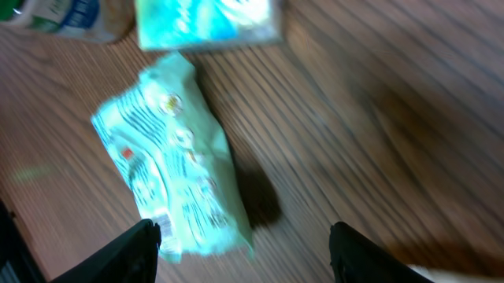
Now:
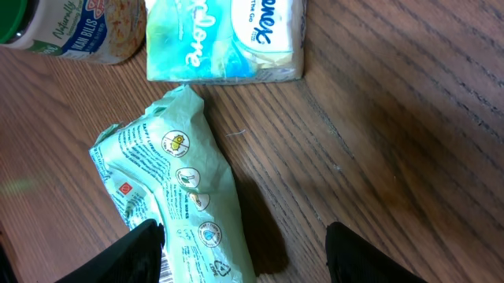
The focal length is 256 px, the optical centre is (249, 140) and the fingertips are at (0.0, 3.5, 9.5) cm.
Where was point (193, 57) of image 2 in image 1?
[180, 23]
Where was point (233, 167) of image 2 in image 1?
[226, 130]
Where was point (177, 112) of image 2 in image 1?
[170, 77]
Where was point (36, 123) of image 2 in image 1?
[40, 107]
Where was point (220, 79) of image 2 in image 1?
[207, 43]
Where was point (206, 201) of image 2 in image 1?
[201, 159]
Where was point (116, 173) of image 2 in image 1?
[118, 138]
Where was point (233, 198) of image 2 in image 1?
[227, 157]
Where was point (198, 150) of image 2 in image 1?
[191, 112]
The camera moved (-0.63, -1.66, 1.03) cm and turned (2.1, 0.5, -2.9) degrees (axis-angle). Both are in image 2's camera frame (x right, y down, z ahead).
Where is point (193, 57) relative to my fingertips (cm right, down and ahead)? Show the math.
Match in image 1: (180, 23)
Lens distortion: small
Without the rotation = (180, 23) rotated by (-2.1, -0.5, 2.9) degrees = (184, 31)
Shift in y = 31 - 57 = -26 px
Pixels from centre = 31 - 140 = -109 px
Depth = (focal length * move down - pixels from centre * move ahead) / shift = (256 * (-1.66) - (-109) * 1.03) / (-26) = (-424.96 - (-112.27)) / (-26) = -312.69 / (-26) = 12.0 cm
Right of the camera = (x - centre x) * depth / focal length = (193 - 249) * 12.0 / 256 = -2.6 cm
Down from the camera = (y - centre y) * depth / focal length = (57 - 140) * 12.0 / 256 = -3.9 cm
From the fingertips = (right, down, depth) - fingertips = (-2.6, -3.9, 12.0) - (0.0, 3.5, 9.5) = (-2.6, -7.4, 2.5) cm
Is that point where the fingertips would close? no
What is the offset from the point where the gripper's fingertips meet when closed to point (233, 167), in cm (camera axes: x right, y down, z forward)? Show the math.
Match in image 1: (226, 130)
Lens distortion: small
Without the rotation = (226, 130) rotated by (-2.1, -0.5, 2.9) degrees = (224, 138)
Shift in y = 138 - 167 = -29 px
Pixels from centre = 138 - 140 = -2 px
Depth = (focal length * move down - pixels from centre * move ahead) / shift = (256 * (-1.66) - (-2) * 1.03) / (-29) = (-424.96 - (-2.06)) / (-29) = -422.9 / (-29) = 14.6 cm
Right of the camera = (x - centre x) * depth / focal length = (233 - 249) * 14.6 / 256 = -0.9 cm
Down from the camera = (y - centre y) * depth / focal length = (167 - 140) * 14.6 / 256 = 1.5 cm
From the fingertips = (right, down, depth) - fingertips = (-0.9, 1.5, 14.6) - (0.0, 3.5, 9.5) = (-0.9, -2.0, 5.1) cm
Is that point where the fingertips would close? no
